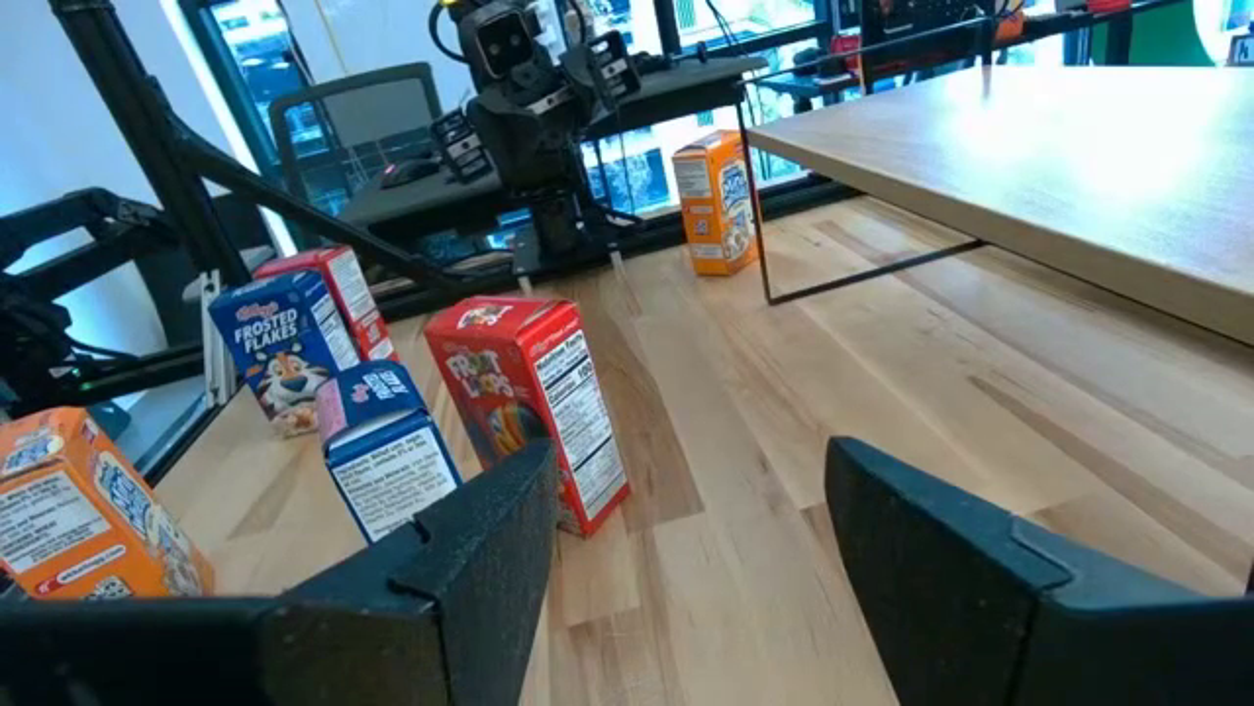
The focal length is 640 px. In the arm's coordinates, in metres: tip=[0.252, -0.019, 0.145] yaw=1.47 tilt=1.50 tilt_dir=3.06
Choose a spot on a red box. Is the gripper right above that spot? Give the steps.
Red box: at (506, 344)
Where the gripper would land: below the picture
Offset right in the picture ≈ -0.081 m
Offset up in the picture ≈ 0.174 m
Picture right, in the arm's axes = (cos(yaw), sin(yaw)) = (cos(1.47), sin(1.47)) = (0.101, 0.995)
Picture up, in the arm's axes = (-sin(yaw), cos(yaw)) = (-0.995, 0.101)
Move = offset right × picture right + offset up × picture up = -0.081 × (0.101, 0.995) + 0.174 × (-0.995, 0.101) = (-0.181, -0.063) m
New position = tip + move = (0.252, -0.019) + (-0.181, -0.063) = (0.071, -0.082) m
Length of the move = √((-0.181)² + (-0.063)²) = 0.192 m
Lined up (within 0.02 m)? 0.192 ≥ 0.02, so no
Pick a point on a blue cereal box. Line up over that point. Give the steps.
Blue cereal box: at (394, 473)
Where the gripper would land: below the picture
Offset right in the picture ≈ -0.116 m
Offset up in the picture ≈ 0.105 m
Picture right, in the arm's axes = (cos(yaw), sin(yaw)) = (cos(1.47), sin(1.47)) = (0.101, 0.995)
Picture up, in the arm's axes = (-sin(yaw), cos(yaw)) = (-0.995, 0.101)
Move = offset right × picture right + offset up × picture up = -0.116 × (0.101, 0.995) + 0.105 × (-0.995, 0.101) = (-0.116, -0.105) m
New position = tip + move = (0.252, -0.019) + (-0.116, -0.105) = (0.136, -0.124) m
Length of the move = √((-0.116)² + (-0.105)²) = 0.156 m
Already lined up (within 0.02 m)? 0.156 ≥ 0.02, so no
